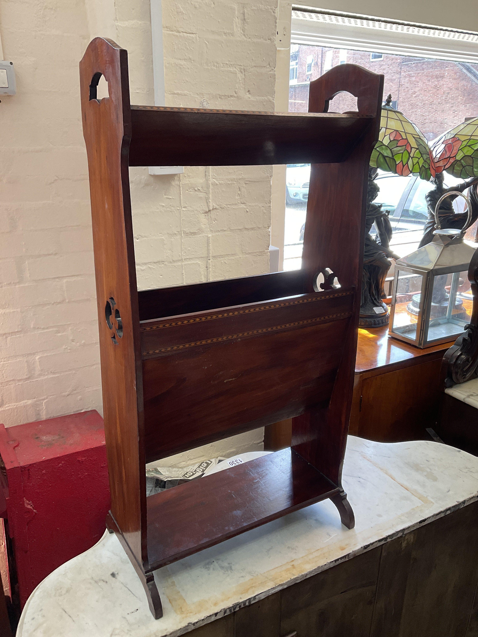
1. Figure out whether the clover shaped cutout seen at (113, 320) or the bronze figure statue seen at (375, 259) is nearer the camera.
Closer: the clover shaped cutout
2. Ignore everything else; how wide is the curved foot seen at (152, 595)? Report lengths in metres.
Around 0.02 m across.
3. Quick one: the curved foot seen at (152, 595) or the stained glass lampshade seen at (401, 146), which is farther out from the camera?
The stained glass lampshade is farther.
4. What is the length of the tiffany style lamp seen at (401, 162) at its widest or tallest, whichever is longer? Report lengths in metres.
close to 0.58 m
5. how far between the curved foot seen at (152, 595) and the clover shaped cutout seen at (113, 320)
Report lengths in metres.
About 0.48 m.
